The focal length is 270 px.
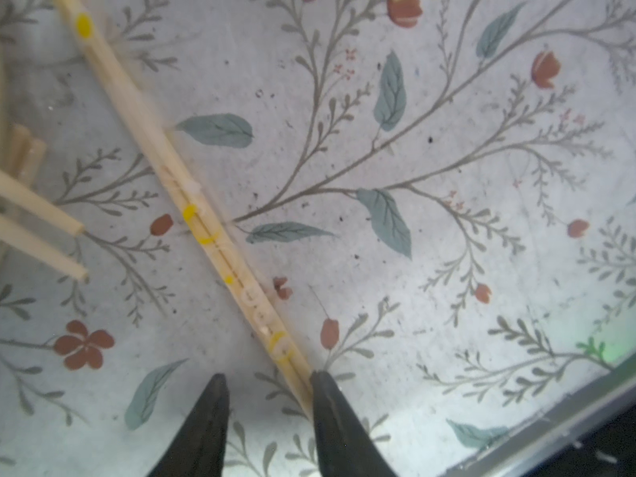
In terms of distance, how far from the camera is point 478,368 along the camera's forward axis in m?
0.114

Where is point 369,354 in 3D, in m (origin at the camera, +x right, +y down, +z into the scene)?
(0.018, 0.041, 0.104)

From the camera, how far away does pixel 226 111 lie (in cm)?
8.4

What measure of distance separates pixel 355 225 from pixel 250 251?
3.8 centimetres

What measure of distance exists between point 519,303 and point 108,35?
16.7 centimetres

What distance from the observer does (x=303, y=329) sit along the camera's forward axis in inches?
3.84

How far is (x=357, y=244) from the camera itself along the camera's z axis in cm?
9.8

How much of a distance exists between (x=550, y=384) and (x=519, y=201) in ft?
0.229

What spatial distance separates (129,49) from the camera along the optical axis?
0.075 metres

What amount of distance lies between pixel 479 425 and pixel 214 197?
13.1cm

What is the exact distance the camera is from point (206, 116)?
3.25 inches

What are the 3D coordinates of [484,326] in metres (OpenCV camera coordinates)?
(0.061, 0.031, 0.112)

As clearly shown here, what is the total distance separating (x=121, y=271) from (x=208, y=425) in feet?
0.178

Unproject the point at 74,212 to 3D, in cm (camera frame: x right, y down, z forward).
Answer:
(-8.1, -0.8, 7.7)

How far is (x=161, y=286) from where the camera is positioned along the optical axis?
3.36 inches

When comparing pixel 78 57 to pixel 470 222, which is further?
pixel 470 222

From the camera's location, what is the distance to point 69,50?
0.235 ft

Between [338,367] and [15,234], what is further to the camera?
[338,367]

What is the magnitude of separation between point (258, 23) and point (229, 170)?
4.5cm

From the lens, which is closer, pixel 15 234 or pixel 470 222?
pixel 15 234

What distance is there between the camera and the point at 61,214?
0.237 ft
